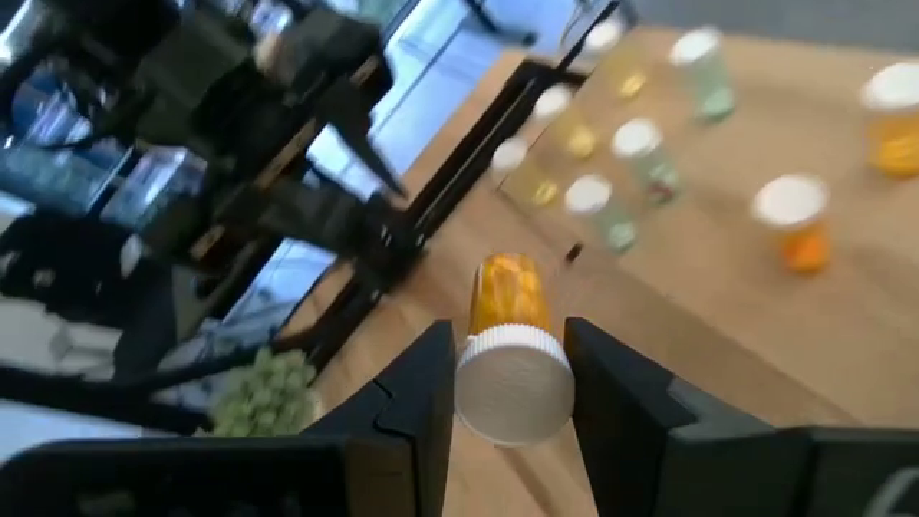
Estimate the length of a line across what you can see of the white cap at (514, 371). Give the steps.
Physical size ≈ 2.6 cm
Endpoints: (514, 325), (514, 445)
Apparent size = 445 − 325 = 120 px
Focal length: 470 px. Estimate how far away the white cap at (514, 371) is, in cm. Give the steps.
Distance = focal length × physical size ÷ apparent size = 470 × 2.6 ÷ 120 = 10.2 cm
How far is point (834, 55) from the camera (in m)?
0.295
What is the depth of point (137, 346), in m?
2.219
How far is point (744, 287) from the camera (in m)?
0.267
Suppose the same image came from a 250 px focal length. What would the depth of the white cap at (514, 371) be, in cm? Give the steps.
Distance = focal length × physical size ÷ apparent size = 250 × 2.6 ÷ 120 = 5.4 cm
